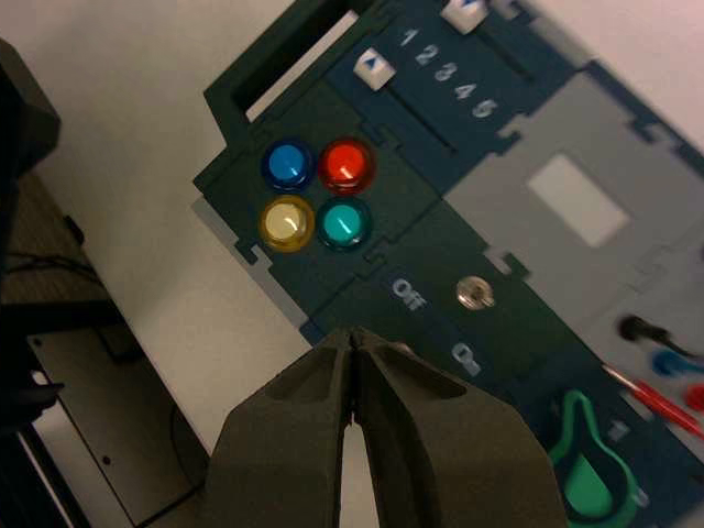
**Question:** How far away does the spot at pixel (59, 55) sit from the point where this was shot (centimetres)?
**Answer:** Roughly 38.9 cm from the viewpoint.

**Question:** Of the two, the spot at pixel (6, 407) and the spot at pixel (504, 286), which is closest to the camera?
**Answer:** The spot at pixel (504, 286) is closest.

**Question:** So how far away from us is the spot at pixel (576, 195) in this picture (centimetres)?
**Answer:** That's 25.2 cm.

**Question:** Along the viewing direction, how far away is the spot at pixel (573, 235) (centimetres)?
**Answer:** About 25.1 cm.

